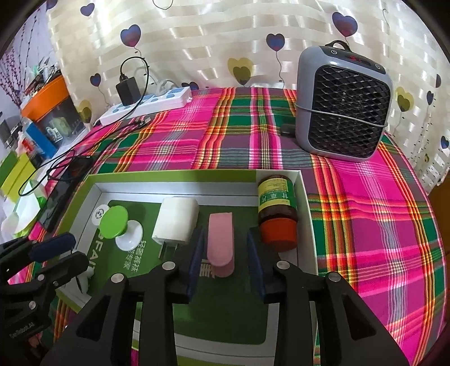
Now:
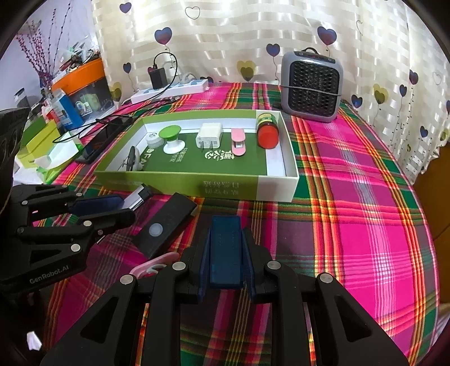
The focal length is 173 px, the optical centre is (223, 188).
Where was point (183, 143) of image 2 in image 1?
[140, 228]
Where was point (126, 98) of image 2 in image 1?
[97, 117]
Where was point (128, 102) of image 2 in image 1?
[99, 124]
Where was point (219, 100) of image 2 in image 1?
[203, 121]
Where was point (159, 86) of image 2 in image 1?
[130, 101]
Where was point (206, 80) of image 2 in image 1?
[187, 89]
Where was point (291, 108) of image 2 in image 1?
[312, 145]
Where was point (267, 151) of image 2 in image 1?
hidden
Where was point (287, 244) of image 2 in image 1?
out of view
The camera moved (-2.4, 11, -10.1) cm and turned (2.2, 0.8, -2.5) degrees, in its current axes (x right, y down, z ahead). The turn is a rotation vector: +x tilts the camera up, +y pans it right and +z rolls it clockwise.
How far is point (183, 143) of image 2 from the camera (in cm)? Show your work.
In image 1: (140, 228)
Lens distortion: too large to triangulate
Depth by eye ≈ 24.6 cm
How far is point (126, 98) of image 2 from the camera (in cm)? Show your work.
In image 1: (97, 117)
Lens distortion: too large to triangulate
Depth by eye ≈ 50.6 cm
